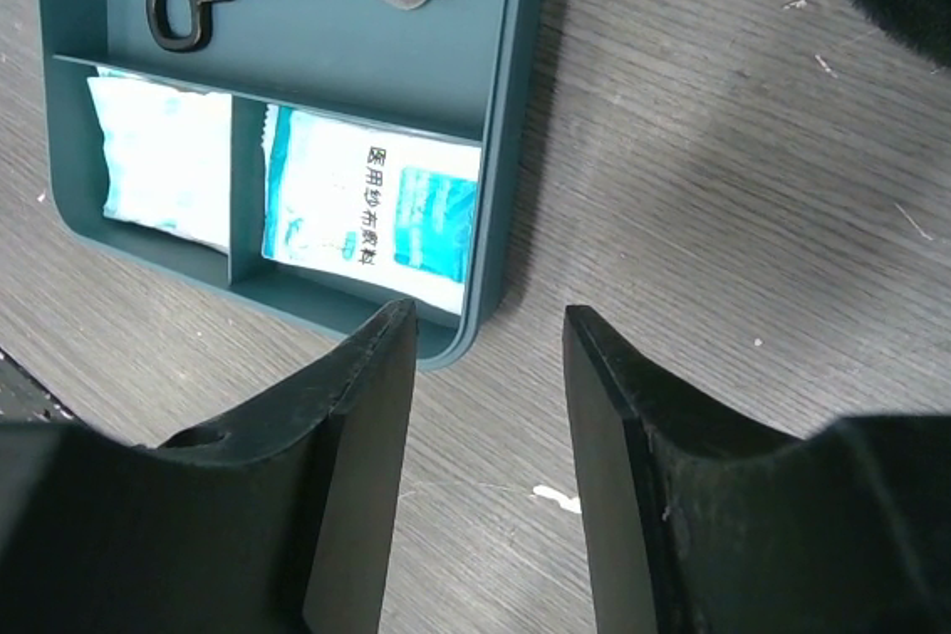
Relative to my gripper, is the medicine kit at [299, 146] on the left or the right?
left
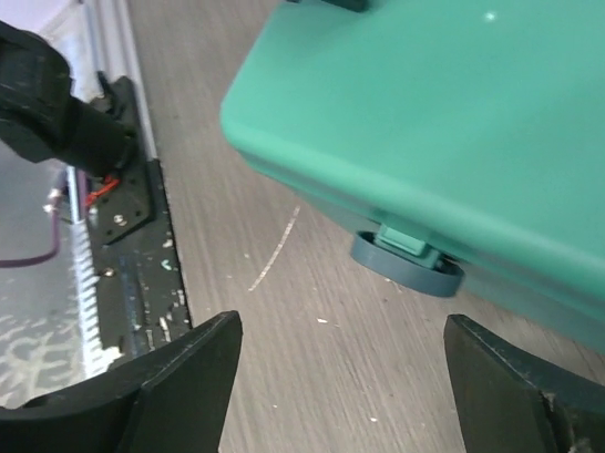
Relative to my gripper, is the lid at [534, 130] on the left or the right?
right
